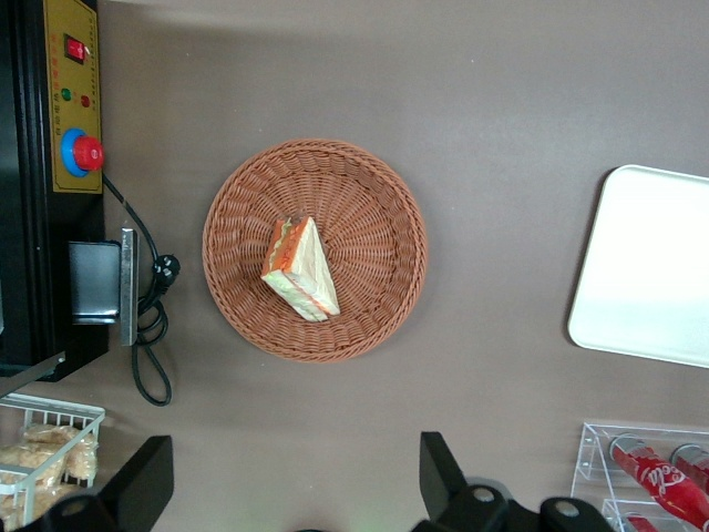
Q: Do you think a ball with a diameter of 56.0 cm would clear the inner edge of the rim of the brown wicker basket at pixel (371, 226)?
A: no
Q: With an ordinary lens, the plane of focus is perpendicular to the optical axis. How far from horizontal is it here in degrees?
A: 8
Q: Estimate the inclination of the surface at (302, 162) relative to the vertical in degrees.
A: 35
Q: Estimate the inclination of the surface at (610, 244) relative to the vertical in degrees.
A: 90
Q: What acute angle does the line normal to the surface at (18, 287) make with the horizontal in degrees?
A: 85
